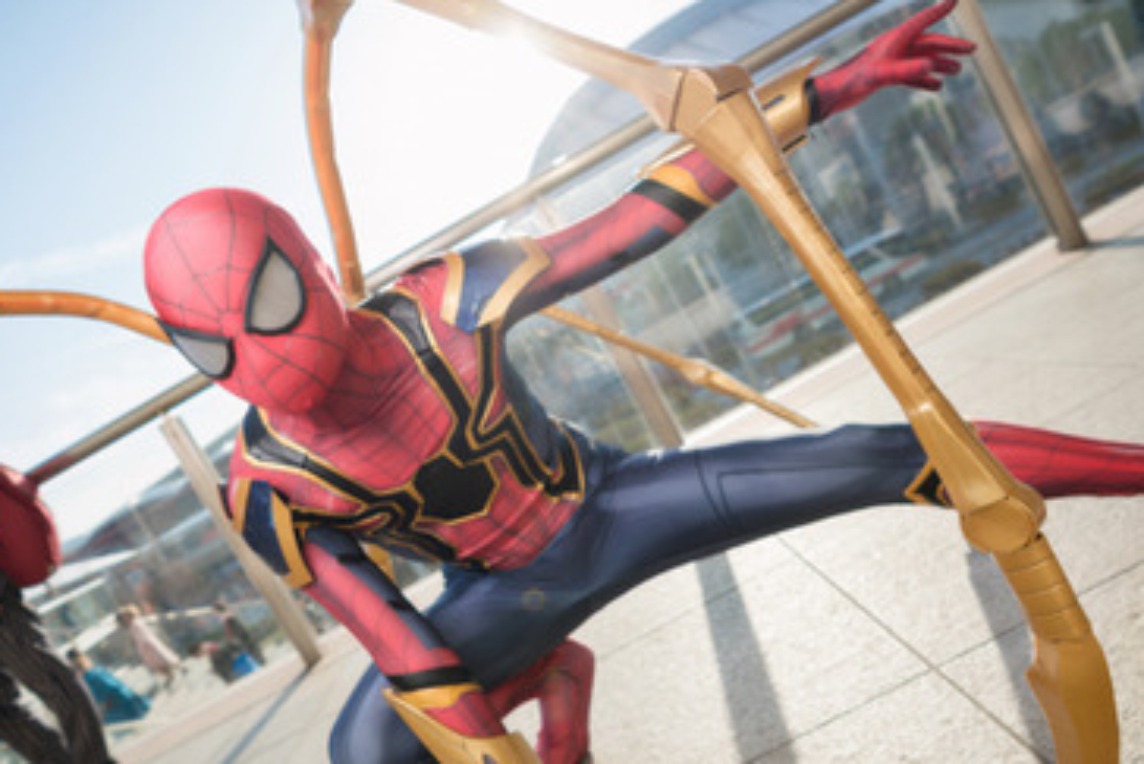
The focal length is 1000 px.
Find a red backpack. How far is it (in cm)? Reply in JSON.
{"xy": [20, 523], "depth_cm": 251.5}
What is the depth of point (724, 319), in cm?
296.5
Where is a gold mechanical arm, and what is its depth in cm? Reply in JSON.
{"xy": [859, 312], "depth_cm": 82.5}
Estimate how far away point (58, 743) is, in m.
2.88
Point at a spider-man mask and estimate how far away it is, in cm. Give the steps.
Position in the image: (246, 300)
Edges: (174, 205), (322, 397)
Size in pixels = √((322 − 174)² + (397 − 205)²) = 242 px
Real size ≈ 27.4 cm
Depth = focal length × real size / size in pixels = 1000 × 27.4 / 242 = 113.2 cm
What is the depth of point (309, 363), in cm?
114.0
